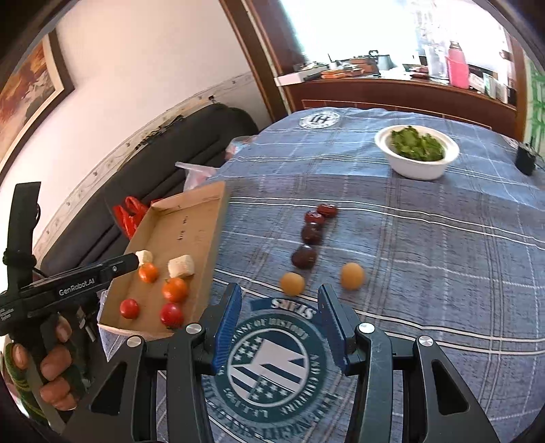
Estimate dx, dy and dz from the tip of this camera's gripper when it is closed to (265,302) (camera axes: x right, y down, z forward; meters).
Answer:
(-0.015, 0.041, 0.102)

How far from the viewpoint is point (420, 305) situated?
0.166m

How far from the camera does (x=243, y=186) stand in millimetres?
410

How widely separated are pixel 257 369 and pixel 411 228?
0.796 ft

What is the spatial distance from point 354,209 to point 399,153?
0.435ft

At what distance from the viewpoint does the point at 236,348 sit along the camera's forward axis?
0.201m

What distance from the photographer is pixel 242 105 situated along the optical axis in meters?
1.354

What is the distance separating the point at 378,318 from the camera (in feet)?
0.578

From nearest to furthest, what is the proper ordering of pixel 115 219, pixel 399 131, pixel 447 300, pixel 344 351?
pixel 344 351
pixel 447 300
pixel 399 131
pixel 115 219

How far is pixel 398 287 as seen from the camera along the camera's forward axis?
0.189m

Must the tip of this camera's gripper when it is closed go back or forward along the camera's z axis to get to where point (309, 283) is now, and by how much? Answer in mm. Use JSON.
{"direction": "forward", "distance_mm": 102}

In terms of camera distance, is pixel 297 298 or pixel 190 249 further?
pixel 190 249

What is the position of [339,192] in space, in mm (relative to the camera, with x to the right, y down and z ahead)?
(97, -68, 319)

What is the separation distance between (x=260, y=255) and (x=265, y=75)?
1.410 metres

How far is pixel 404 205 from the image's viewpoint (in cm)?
25.7

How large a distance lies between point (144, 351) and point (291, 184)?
33.9 centimetres

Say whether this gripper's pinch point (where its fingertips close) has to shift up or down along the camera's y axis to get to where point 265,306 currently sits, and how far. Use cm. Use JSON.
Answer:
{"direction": "down", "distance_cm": 4.5}

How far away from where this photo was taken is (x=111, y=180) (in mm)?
919

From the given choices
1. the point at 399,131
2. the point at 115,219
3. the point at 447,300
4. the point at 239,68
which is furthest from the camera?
the point at 239,68

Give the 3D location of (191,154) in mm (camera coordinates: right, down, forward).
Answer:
(-510, -471, 1097)

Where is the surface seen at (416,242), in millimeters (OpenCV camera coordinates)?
(167, 9, 213)

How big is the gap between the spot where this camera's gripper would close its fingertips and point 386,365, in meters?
0.084

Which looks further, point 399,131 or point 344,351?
point 399,131

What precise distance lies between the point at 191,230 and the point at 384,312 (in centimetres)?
33.5

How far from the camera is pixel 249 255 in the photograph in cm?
28.9

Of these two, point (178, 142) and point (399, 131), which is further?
point (178, 142)

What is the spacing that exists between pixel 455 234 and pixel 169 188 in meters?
1.233
